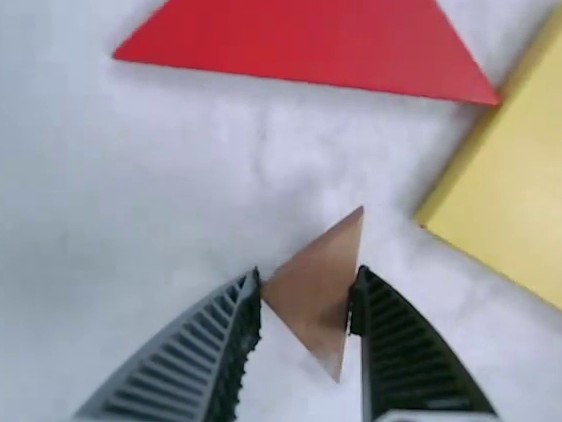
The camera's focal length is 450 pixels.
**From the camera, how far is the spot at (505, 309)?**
13.6 centimeters

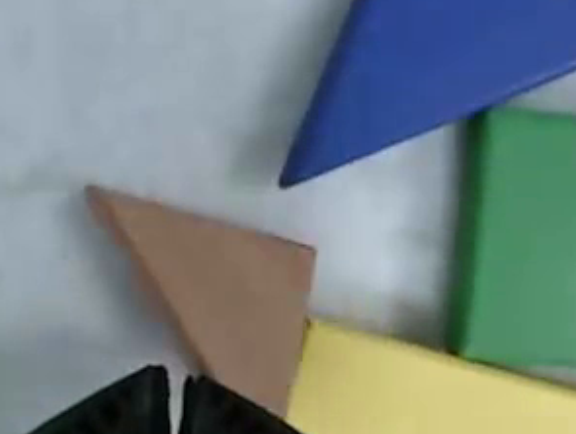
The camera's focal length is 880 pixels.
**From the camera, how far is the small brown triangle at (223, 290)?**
14.1 centimeters

